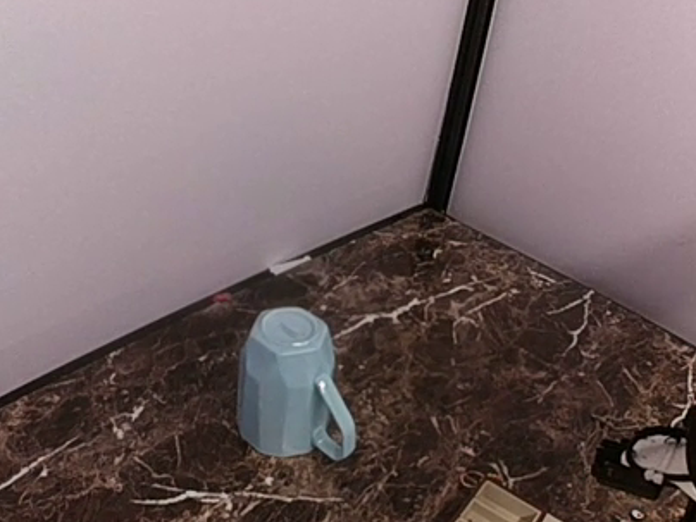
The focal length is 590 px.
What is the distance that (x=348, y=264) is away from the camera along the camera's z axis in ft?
2.51

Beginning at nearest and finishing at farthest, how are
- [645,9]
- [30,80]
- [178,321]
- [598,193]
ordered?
1. [30,80]
2. [178,321]
3. [645,9]
4. [598,193]

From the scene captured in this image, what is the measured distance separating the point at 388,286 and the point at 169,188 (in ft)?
0.96

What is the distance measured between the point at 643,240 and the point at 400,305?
0.39 metres

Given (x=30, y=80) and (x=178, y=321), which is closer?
(x=30, y=80)

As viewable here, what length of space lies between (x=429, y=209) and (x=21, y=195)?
0.63 m

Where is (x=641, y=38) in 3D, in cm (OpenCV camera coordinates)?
(39.1, -31.2, 70.1)

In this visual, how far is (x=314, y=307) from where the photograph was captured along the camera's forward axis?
67.6 centimetres

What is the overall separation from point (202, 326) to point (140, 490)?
21.9 cm

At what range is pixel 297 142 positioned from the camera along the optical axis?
0.70 meters

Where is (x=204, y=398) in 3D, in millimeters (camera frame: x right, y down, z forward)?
(-135, 126, 530)

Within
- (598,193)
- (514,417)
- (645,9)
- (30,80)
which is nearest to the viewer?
(30,80)

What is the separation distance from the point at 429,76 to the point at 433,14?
3.87 inches

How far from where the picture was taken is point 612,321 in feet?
2.39

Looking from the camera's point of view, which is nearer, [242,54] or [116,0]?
[116,0]

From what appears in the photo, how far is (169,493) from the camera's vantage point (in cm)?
43.4

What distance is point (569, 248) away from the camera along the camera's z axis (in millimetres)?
881

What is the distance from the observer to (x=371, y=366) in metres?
0.60

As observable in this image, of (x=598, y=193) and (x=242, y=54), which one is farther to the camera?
(x=598, y=193)

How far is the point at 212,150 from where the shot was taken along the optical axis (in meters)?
0.61

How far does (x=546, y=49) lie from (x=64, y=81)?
657 millimetres

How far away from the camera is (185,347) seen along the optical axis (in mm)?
591

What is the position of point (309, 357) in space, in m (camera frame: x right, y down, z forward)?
(-0.030, 0.073, 0.445)
